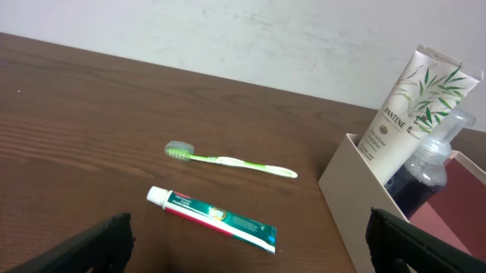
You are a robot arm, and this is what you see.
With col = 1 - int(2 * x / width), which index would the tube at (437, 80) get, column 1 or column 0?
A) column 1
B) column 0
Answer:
B
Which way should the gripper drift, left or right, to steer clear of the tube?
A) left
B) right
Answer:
A
